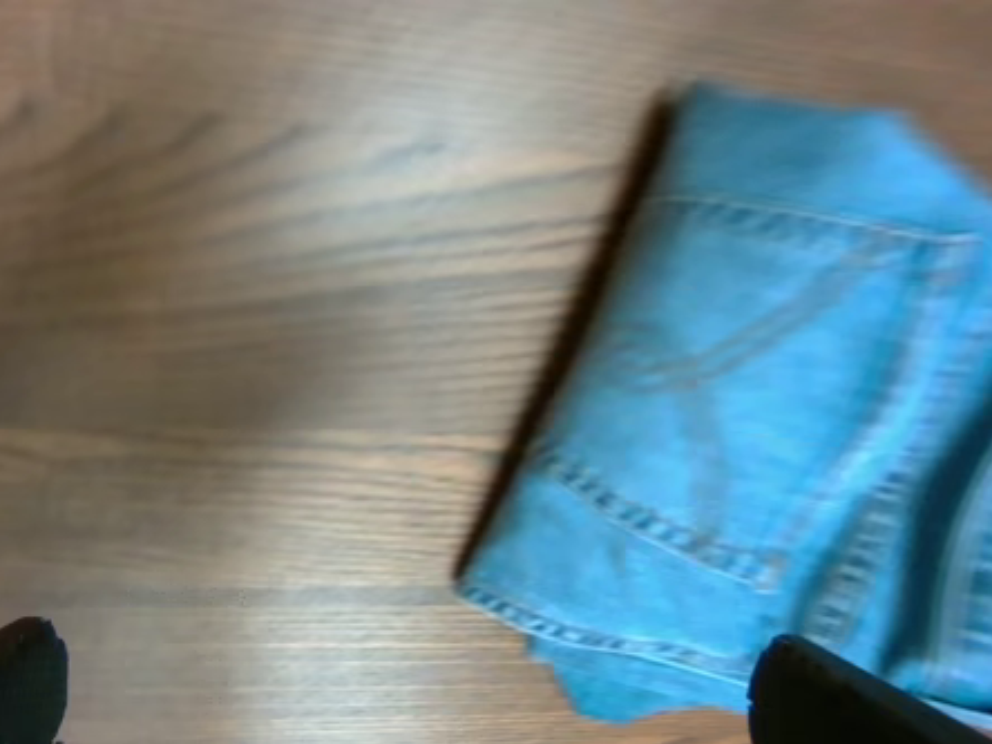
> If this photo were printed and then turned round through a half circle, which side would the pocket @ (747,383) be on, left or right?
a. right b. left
b.
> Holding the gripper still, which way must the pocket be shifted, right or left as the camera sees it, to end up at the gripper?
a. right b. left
b.
